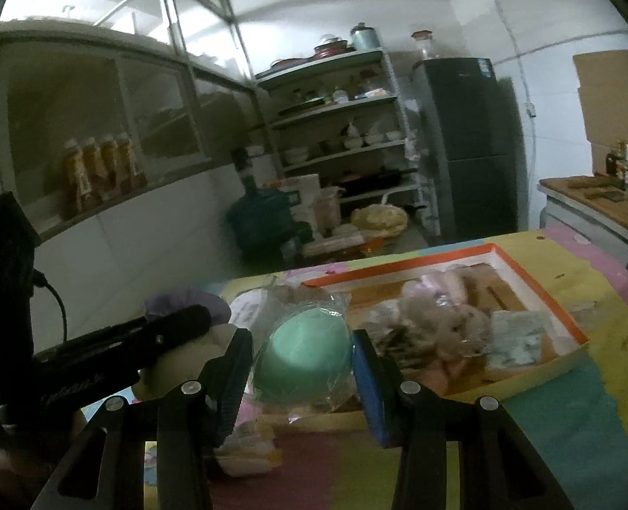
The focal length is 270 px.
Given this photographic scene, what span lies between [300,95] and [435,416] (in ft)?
7.687

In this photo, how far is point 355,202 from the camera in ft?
6.533

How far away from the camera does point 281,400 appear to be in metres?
0.103

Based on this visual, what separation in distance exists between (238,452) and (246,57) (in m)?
2.621

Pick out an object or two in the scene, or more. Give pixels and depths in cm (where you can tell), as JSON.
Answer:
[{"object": "orange-rimmed box", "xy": [540, 290]}, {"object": "mint-green soft ball", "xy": [304, 353], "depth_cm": 10.5}]

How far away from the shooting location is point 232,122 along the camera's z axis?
5.064ft

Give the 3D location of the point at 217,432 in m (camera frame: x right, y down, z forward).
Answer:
(-0.027, 0.051, 0.061)

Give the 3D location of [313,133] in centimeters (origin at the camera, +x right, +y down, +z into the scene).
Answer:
(0.4, -98.3, 202.6)

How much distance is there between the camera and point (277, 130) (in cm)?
195.6

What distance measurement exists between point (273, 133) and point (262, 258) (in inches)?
47.15

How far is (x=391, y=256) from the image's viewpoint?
1.524 feet

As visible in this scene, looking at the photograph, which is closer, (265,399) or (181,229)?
(265,399)

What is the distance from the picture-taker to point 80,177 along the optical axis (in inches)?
16.22

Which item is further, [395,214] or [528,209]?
[528,209]

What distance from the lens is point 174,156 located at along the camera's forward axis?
0.927m

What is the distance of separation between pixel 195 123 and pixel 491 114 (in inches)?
73.03

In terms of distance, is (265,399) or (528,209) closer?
(265,399)

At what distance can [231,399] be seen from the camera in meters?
0.076
